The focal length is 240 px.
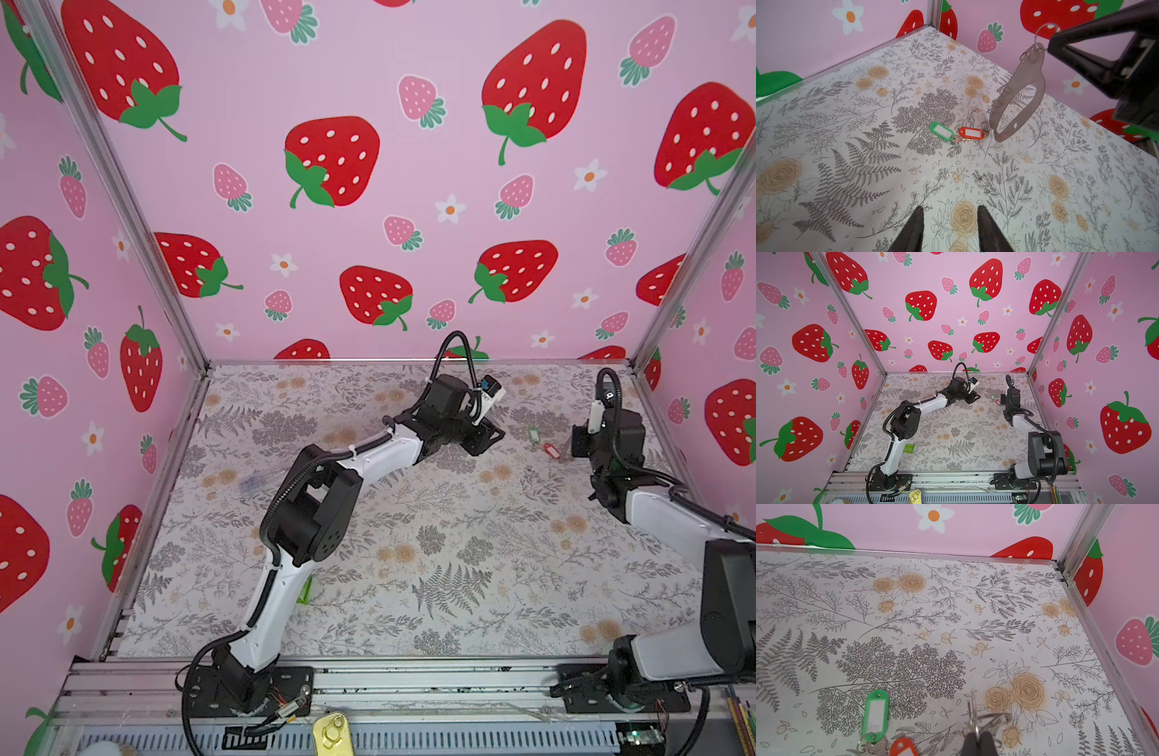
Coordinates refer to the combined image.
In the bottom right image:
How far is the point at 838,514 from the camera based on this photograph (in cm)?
37.4

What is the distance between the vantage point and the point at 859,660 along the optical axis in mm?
288

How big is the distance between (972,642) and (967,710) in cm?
8.6

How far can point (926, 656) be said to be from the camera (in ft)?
0.984

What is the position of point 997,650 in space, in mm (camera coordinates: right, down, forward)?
(54, 25, 314)

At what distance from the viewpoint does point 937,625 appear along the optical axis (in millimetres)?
328

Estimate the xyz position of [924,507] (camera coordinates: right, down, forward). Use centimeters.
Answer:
(-5.2, -18.5, 37.4)

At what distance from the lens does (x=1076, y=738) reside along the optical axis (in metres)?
0.260

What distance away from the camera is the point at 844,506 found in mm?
365

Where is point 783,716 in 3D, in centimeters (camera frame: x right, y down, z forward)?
(-16.4, 7.6, 24.9)

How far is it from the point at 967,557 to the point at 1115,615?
270mm

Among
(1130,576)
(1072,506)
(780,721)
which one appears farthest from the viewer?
(1072,506)

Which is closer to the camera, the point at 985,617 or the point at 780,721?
the point at 780,721

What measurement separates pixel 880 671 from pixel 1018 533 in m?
0.322

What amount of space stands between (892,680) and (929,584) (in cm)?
15.0

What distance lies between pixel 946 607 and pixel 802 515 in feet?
0.843

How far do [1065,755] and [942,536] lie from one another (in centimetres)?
35.4

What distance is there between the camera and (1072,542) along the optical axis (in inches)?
16.92

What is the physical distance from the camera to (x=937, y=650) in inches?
12.03

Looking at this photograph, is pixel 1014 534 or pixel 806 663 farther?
pixel 1014 534

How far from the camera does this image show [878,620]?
32.2 cm

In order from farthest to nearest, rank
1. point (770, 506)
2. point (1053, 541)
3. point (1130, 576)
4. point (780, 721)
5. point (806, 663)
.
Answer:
point (1053, 541), point (770, 506), point (1130, 576), point (806, 663), point (780, 721)
